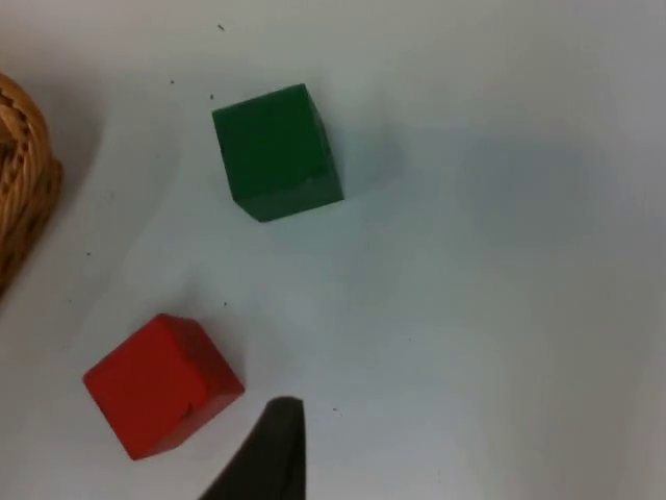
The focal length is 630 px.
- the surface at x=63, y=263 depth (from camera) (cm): 37.5
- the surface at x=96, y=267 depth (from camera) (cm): 37.1
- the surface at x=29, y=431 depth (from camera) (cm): 36.2
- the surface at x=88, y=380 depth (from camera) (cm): 30.7
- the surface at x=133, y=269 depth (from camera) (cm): 36.7
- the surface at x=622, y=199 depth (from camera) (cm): 32.8
